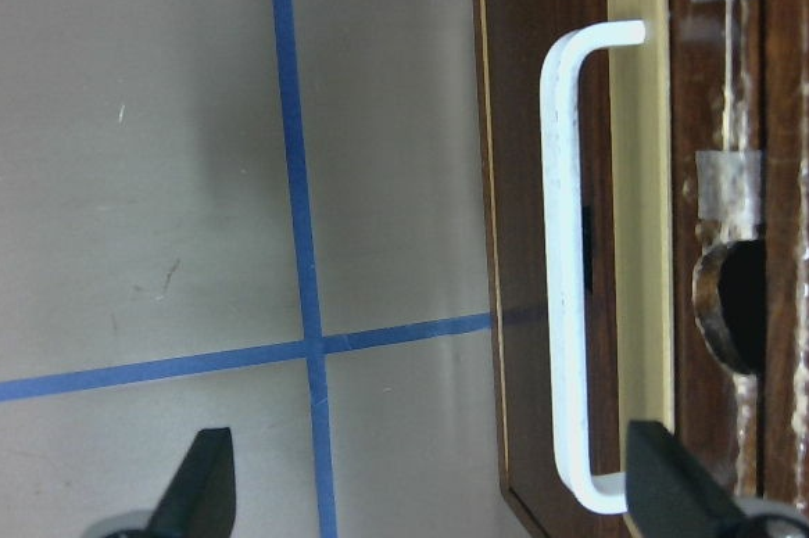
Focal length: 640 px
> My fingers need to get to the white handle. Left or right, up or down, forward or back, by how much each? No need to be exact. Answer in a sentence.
The fingertips need to go 64 mm to the right, 47 mm down and 57 mm forward.
